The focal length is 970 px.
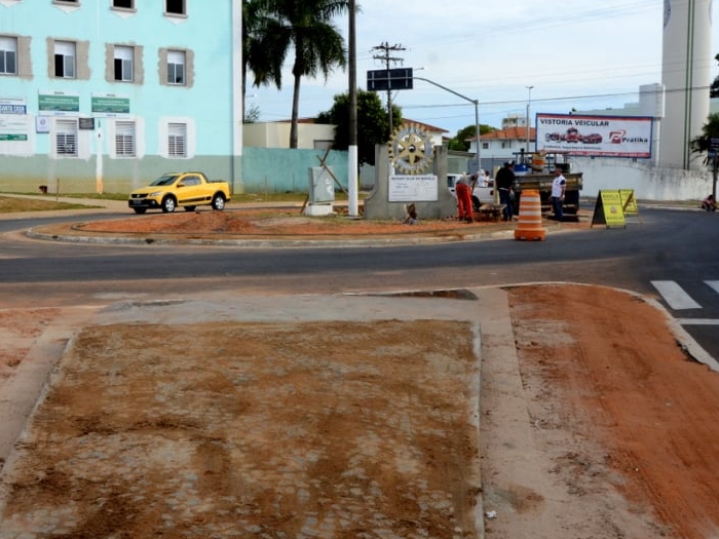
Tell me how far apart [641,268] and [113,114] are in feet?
114

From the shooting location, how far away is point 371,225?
27.3 metres

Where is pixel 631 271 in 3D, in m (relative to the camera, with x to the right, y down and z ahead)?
(4.91, 0.04, 17.57)

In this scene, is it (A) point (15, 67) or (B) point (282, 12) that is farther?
(B) point (282, 12)

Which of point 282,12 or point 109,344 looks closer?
point 109,344

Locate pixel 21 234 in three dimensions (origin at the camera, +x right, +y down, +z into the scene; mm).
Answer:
(-8861, -914, 25176)

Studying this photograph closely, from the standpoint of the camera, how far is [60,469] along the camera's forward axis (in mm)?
5623

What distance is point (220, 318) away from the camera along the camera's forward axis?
10171 millimetres

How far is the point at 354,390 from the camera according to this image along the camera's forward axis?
24.0 ft

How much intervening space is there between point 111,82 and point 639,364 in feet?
137

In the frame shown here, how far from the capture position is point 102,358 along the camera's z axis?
807 centimetres

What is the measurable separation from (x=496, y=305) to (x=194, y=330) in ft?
13.8

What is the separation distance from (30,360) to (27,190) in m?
38.9

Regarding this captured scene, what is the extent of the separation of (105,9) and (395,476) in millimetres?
45340

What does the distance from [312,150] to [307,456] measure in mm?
52582

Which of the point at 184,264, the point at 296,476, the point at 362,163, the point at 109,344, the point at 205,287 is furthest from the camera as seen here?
the point at 362,163

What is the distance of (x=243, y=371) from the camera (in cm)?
772

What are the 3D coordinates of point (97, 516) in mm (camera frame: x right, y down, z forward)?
(-1363, 1285, 5001)

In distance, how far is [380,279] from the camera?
15.5 meters

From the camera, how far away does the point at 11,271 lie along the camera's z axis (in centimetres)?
1624

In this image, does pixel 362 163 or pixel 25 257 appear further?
pixel 362 163

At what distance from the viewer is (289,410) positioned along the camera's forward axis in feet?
22.1

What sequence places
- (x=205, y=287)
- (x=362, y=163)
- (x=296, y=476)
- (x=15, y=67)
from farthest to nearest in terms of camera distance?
1. (x=362, y=163)
2. (x=15, y=67)
3. (x=205, y=287)
4. (x=296, y=476)
